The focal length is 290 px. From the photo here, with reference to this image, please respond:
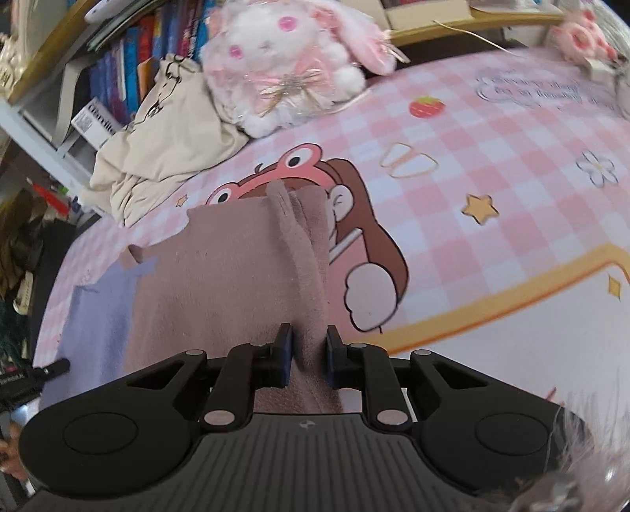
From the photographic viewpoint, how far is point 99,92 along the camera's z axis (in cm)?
35.9

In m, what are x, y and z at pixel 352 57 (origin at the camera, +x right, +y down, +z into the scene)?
(0.053, -0.223, 0.260)

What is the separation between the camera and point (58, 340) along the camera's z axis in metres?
0.347

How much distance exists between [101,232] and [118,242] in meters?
0.118

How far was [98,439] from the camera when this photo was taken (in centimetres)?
4.0

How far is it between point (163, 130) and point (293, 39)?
0.729 feet

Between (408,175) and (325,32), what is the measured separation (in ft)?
0.580

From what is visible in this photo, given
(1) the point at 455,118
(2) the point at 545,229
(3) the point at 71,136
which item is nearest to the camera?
(2) the point at 545,229

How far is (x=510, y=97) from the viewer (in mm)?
203

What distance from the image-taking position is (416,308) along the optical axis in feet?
0.518

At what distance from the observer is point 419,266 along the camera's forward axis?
17.0 centimetres

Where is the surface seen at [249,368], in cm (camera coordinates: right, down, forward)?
(-1.6, 3.0, 8.0)

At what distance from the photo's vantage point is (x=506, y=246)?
14.8 centimetres

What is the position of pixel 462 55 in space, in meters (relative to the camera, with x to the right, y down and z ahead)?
(0.208, -0.272, 0.271)

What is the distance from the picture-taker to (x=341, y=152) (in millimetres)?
256

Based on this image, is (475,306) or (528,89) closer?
(475,306)

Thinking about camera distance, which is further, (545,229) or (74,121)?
(74,121)

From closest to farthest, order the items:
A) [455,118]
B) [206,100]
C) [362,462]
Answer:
[362,462] < [455,118] < [206,100]

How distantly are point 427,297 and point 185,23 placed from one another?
460mm

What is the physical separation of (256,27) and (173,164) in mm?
213

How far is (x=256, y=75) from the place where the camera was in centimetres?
26.3

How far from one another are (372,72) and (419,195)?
0.186m

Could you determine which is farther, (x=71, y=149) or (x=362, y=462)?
(x=71, y=149)
